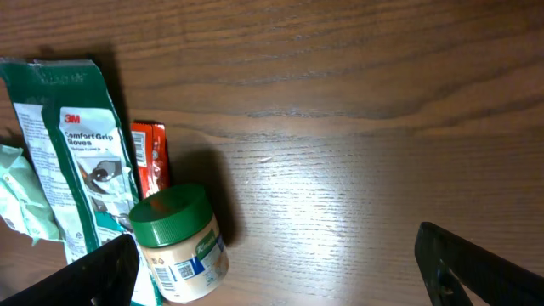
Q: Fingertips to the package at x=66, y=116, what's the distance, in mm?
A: 260 mm
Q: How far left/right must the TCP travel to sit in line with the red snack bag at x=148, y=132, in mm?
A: 112 mm left
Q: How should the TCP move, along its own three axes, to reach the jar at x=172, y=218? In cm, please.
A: 7 cm left / 6 cm down / 10 cm forward
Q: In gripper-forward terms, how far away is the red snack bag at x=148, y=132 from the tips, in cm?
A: 16 cm
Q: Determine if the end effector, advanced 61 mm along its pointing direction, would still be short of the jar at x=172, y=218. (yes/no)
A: yes
